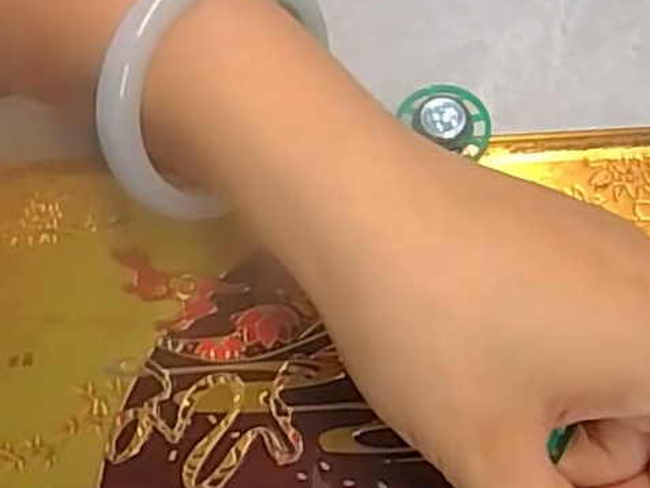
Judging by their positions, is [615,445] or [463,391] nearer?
[463,391]

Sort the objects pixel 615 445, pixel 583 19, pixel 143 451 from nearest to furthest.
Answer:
pixel 615 445, pixel 143 451, pixel 583 19

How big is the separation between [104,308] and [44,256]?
0.024 metres

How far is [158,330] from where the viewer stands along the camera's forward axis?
221mm

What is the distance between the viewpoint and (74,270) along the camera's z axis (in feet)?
0.753

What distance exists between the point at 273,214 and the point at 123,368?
82mm

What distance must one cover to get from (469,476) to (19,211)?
150mm

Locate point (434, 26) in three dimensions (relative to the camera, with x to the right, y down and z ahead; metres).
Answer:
(0.036, -0.072, 0.258)

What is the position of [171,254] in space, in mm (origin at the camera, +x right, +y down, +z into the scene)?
(-42, 3, 228)

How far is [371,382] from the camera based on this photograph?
0.160 m

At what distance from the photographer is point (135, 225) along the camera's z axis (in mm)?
232

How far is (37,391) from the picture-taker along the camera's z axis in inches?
8.66

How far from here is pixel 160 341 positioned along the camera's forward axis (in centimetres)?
22.0

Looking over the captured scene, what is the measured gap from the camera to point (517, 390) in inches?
5.81

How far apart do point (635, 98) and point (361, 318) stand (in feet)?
0.456

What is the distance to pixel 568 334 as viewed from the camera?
5.75 inches

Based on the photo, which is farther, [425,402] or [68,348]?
[68,348]

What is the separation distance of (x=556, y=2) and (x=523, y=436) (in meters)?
0.163

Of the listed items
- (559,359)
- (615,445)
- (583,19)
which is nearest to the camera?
(559,359)

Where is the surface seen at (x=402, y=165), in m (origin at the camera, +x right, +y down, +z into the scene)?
(0.016, -0.016, 0.162)

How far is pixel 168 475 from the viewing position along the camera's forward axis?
0.209 metres

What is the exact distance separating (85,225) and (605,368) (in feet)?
0.493

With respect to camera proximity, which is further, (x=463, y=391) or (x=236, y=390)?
(x=236, y=390)
